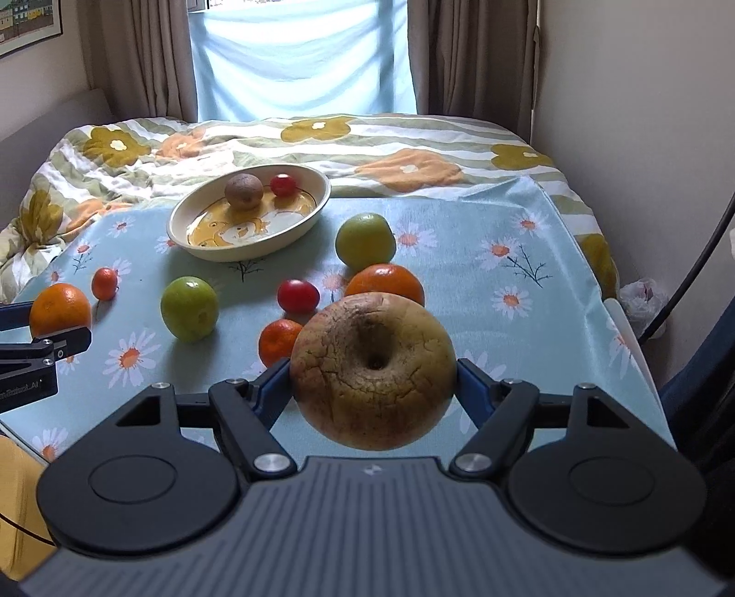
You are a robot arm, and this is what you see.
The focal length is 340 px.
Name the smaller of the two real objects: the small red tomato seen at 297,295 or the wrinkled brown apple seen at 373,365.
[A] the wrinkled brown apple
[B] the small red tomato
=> B
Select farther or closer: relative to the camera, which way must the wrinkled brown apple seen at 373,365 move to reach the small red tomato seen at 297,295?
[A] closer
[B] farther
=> B
